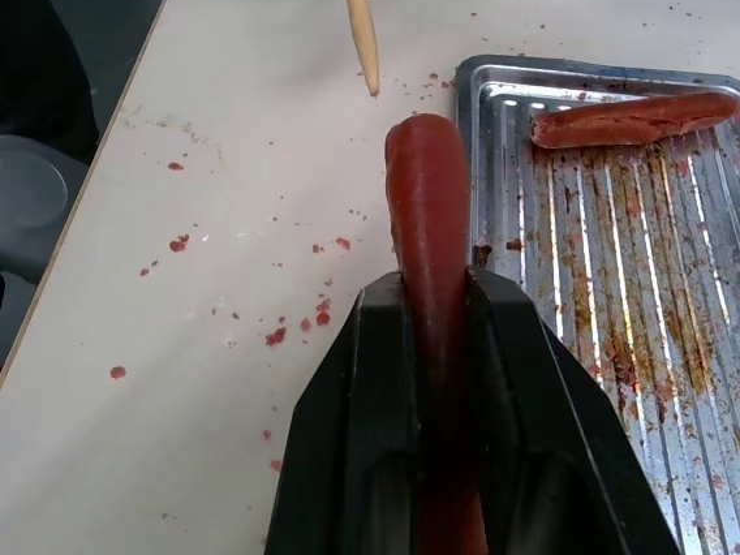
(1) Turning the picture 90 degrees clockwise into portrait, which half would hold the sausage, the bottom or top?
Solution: bottom
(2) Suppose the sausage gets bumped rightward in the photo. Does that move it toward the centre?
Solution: no
